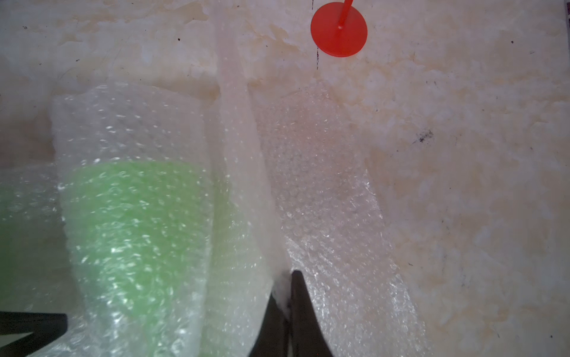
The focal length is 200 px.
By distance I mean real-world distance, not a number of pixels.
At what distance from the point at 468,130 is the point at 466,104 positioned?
3.3 centimetres

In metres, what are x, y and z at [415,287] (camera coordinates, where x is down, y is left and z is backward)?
(0.114, -0.141, -0.219)

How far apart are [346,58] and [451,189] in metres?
0.200

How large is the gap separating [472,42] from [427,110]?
0.123 m

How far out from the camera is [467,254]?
0.750 feet

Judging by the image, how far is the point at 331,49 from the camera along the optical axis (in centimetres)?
26.0

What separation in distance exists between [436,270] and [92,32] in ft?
1.604

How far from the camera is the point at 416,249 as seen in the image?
8.89 inches

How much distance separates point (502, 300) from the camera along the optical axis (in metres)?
0.223

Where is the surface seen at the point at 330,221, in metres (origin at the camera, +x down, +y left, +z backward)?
(0.047, -0.048, -0.221)

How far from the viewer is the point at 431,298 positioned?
21.8 cm

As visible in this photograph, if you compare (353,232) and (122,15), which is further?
(122,15)

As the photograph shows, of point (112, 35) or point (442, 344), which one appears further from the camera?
point (112, 35)

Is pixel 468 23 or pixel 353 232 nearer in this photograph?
pixel 353 232

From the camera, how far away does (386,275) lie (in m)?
0.218

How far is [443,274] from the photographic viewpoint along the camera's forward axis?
22.3 centimetres

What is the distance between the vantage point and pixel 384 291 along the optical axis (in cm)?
21.6
